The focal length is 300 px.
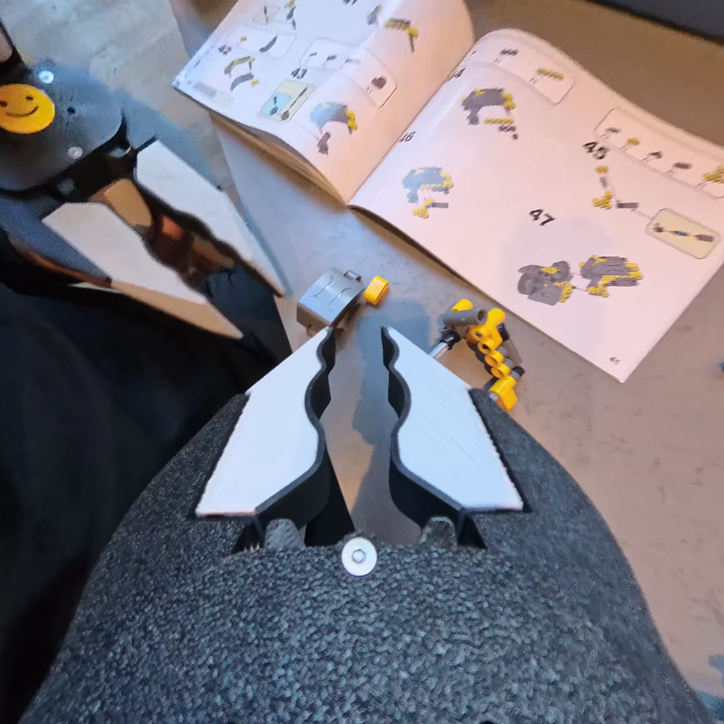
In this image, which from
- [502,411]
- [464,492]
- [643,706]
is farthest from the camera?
[502,411]

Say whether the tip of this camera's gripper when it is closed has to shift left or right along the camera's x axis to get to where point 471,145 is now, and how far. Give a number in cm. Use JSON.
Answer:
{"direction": "right", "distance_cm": 6.1}

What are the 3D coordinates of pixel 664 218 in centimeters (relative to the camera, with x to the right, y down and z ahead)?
(15.4, -7.3, 15.4)

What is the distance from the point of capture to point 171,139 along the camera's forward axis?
16.2cm

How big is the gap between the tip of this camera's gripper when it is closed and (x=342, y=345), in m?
0.03

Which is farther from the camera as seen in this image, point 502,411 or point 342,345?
point 342,345

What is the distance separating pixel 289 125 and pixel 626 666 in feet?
0.78

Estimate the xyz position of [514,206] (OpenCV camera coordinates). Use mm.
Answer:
(84, -85, 166)

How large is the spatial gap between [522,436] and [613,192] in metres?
0.16

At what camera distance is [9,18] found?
1.46 meters

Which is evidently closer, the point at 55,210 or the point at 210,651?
the point at 210,651

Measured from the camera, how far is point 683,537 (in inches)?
5.37

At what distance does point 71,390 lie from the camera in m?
0.16

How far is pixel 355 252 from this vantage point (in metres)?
0.19

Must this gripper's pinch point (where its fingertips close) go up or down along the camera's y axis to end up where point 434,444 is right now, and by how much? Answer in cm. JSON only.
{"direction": "down", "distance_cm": 3.5}

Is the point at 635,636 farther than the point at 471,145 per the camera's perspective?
No

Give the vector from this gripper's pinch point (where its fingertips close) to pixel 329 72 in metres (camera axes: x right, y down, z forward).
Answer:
(-0.019, -0.155, 0.025)

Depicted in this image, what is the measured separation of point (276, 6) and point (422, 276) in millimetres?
228

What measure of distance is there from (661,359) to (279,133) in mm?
236

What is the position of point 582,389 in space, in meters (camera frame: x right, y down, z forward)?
(0.111, 0.014, 0.153)

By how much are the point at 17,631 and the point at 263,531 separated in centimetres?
14.2

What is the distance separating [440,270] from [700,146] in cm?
14.1

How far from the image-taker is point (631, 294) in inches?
6.04

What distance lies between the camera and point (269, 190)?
20.8 cm

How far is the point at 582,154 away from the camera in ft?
0.54

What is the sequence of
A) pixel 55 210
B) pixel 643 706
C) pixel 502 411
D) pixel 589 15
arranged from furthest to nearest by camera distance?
1. pixel 589 15
2. pixel 55 210
3. pixel 502 411
4. pixel 643 706

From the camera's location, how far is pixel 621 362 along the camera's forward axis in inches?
5.93
